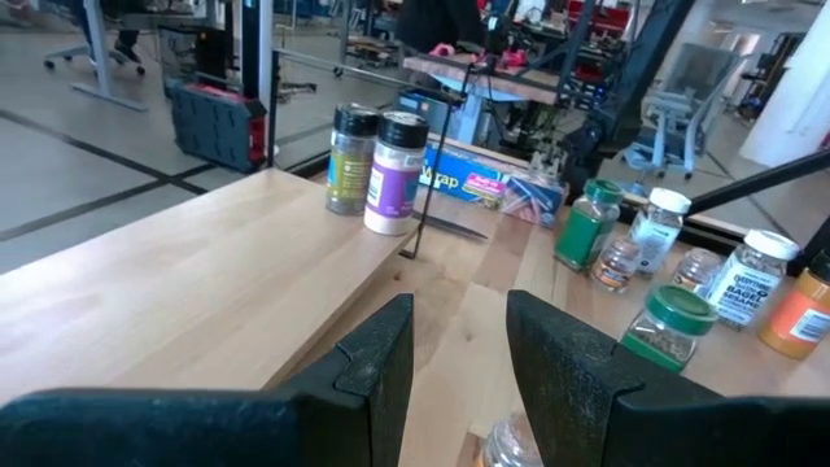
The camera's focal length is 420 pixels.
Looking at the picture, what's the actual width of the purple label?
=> 4.4 cm.
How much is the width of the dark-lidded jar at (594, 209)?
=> 5.0 cm.
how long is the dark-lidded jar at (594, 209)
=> 10.9 cm.
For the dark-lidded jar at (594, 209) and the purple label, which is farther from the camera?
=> The dark-lidded jar.
